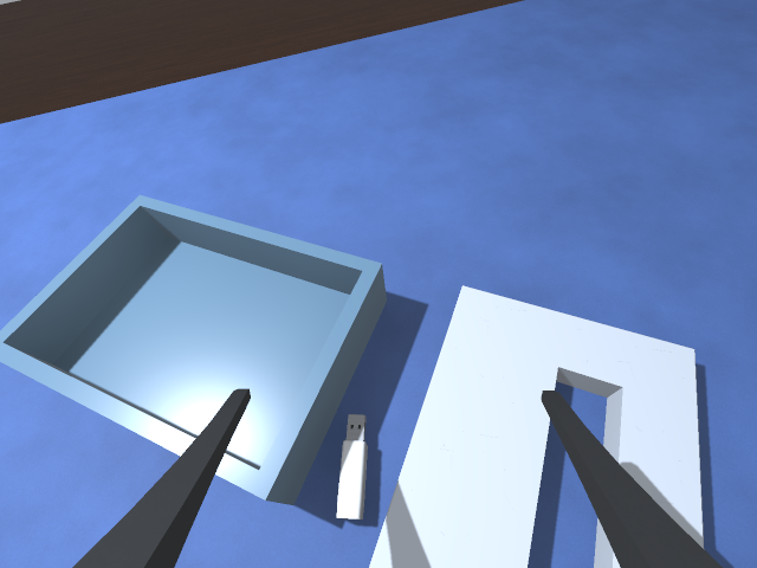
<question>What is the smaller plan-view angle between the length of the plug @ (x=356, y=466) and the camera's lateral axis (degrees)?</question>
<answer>87</answer>
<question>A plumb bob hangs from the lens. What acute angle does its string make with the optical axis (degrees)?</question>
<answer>34</answer>
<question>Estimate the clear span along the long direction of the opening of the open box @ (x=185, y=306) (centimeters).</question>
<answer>15.1</answer>
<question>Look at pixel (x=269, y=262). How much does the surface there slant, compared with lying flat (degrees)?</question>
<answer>90</answer>
